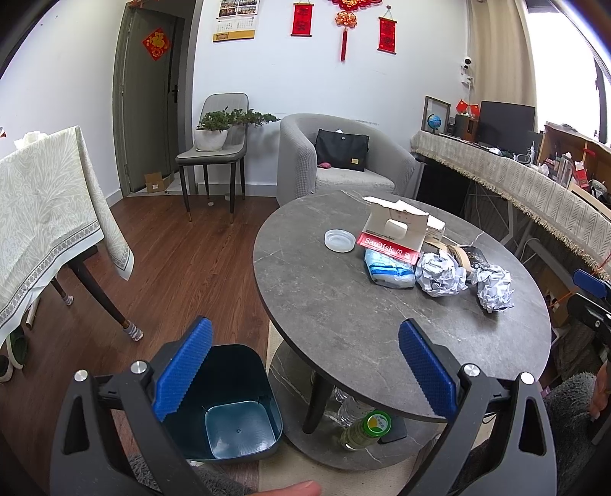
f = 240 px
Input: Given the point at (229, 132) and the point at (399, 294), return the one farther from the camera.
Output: the point at (229, 132)
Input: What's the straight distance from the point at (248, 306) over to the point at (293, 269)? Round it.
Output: ~68 centimeters
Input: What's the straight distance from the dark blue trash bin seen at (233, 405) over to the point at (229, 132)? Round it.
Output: ~156 centimeters
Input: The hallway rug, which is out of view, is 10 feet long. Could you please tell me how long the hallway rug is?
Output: The hallway rug is 10 feet long.
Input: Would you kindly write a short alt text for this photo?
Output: A two-armed gripper with blue pads faces a round grey table holding an open box and crumpled foil, with a dark bin on the floor beside it.
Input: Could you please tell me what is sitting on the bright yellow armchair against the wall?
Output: The armchair is actually light grey, and a black bag is sitting on it.
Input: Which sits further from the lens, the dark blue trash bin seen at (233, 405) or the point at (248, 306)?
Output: the point at (248, 306)
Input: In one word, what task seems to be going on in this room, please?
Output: Cleaning
